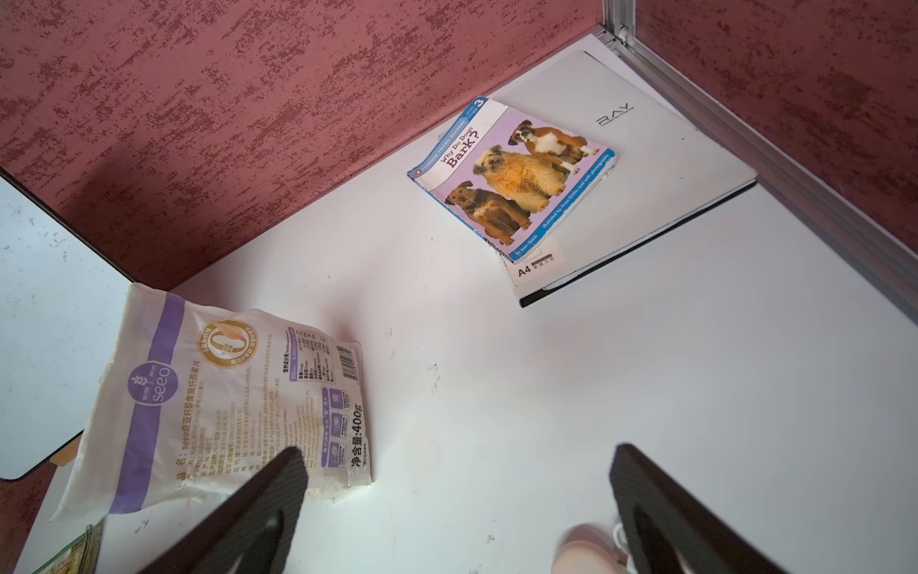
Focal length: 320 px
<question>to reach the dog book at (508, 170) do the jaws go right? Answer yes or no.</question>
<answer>yes</answer>
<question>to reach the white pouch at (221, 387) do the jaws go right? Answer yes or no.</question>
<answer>no</answer>
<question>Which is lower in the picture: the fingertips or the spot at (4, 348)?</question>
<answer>the fingertips</answer>
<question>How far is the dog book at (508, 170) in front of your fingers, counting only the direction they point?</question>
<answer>34.3 centimetres</answer>
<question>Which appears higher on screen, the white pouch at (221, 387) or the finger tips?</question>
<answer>the white pouch at (221, 387)</answer>
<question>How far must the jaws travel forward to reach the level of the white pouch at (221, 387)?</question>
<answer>13.0 centimetres</answer>
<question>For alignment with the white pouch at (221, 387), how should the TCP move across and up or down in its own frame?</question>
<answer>left by 18.6 centimetres, down by 9.7 centimetres</answer>
